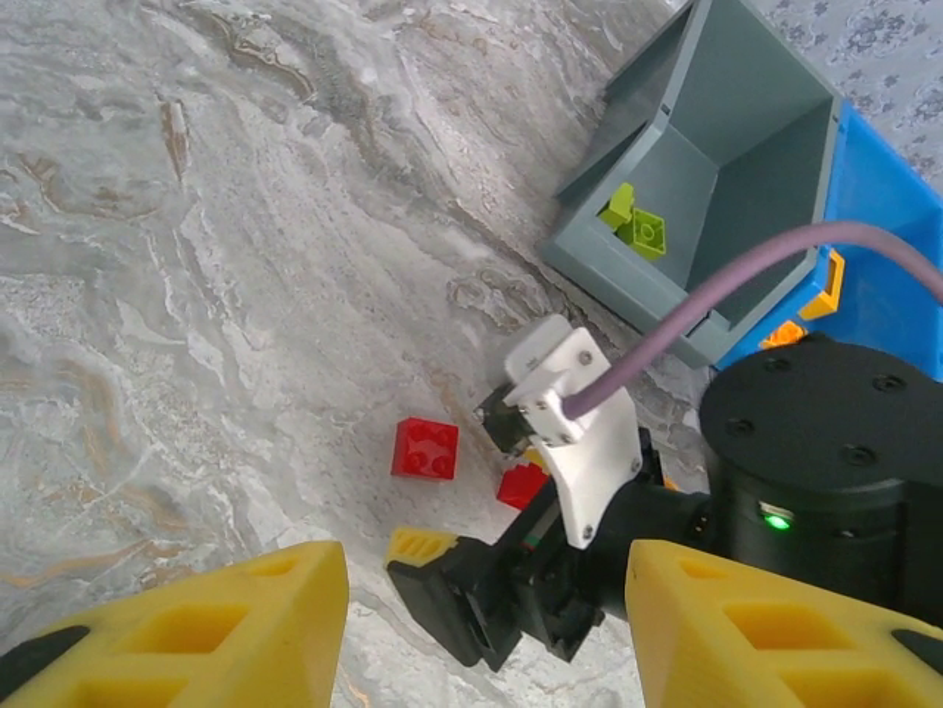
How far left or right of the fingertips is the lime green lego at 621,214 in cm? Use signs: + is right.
+10.0

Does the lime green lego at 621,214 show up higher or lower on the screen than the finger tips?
higher

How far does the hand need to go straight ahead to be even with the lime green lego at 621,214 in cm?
36.4

